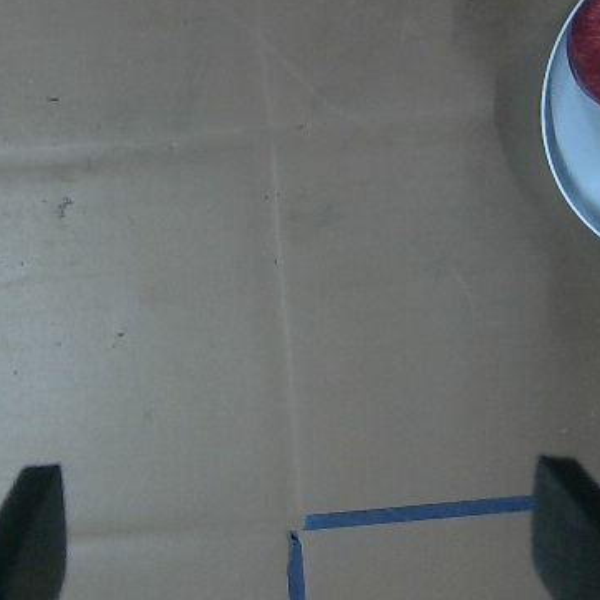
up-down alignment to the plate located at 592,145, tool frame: Up 2.6 inches
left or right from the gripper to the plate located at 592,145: Right
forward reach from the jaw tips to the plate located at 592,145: 10.9 inches
